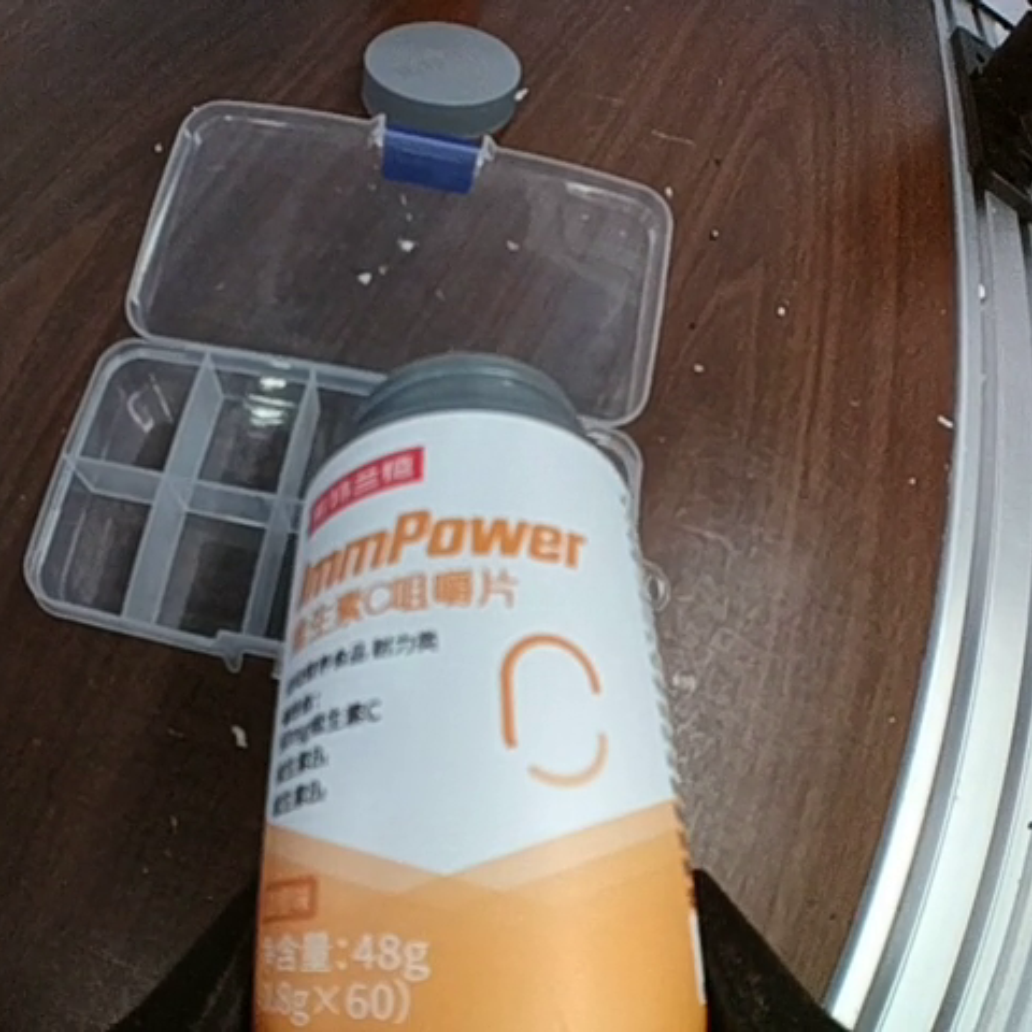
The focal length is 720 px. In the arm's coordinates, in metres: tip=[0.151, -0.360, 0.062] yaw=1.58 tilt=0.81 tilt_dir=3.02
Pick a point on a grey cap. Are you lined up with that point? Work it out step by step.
Grey cap: at (441, 76)
Spot straight below the gripper: (445, 881)
Gap right in the image ≈ -0.010 m
Gap up in the image ≈ 0.222 m
Image right, in the arm's axes = (cos(yaw), sin(yaw)) = (cos(1.58), sin(1.58)) = (-0.009, 1.000)
Image up, in the arm's axes = (-sin(yaw), cos(yaw)) = (-1.000, -0.009)
Move = gap right · image right + gap up · image up = -0.010 · (-0.009, 1.000) + 0.222 · (-1.000, -0.009) = (-0.222, -0.012) m
Target = tip + move = (0.151, -0.360) + (-0.222, -0.012) = (-0.071, -0.372) m
Length of the move = √((-0.222)² + (-0.012)²) = 0.222 m
Lined up (within 0.02 m)? 0.222 ≥ 0.02, so no
